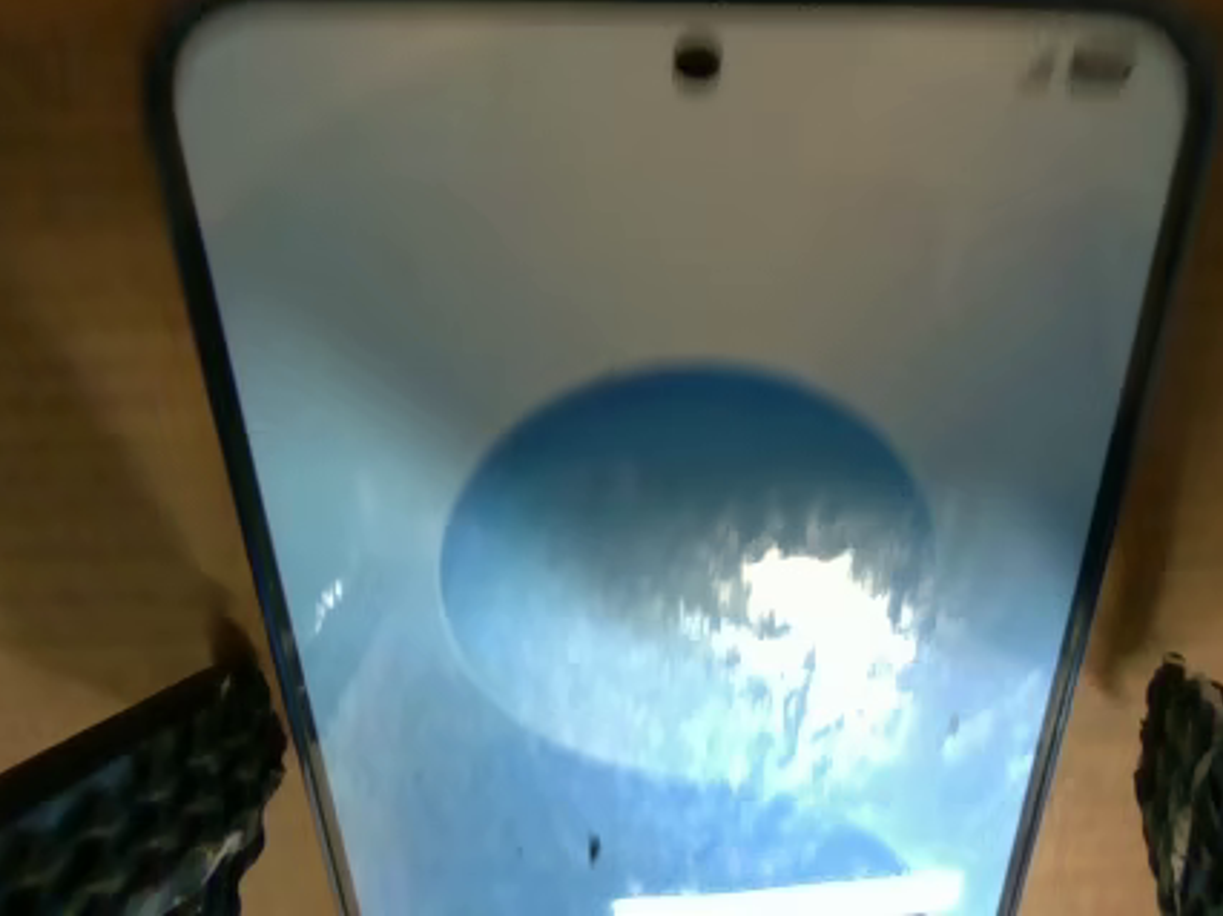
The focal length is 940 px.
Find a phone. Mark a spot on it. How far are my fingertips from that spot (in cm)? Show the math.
Where the fingertips would meet: pixel (704, 730), depth ≈ 9.5 cm
Phone: pixel (678, 259), depth ≈ 7.5 cm
Ahead = object depth − fingertip depth = 7.5 − 9.5 = -2.0 cm
Right of the fingertips ≈ -0.2 cm
Down from the fingertips ≈ -4.5 cm
Straight-line distance = √(ahead² + right² + down²) = √((-2.0)² + (-0.2)² + (-4.5)²) = 4.9 cm
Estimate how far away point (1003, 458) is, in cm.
8.6
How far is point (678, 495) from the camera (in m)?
0.083
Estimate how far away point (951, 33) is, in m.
0.070
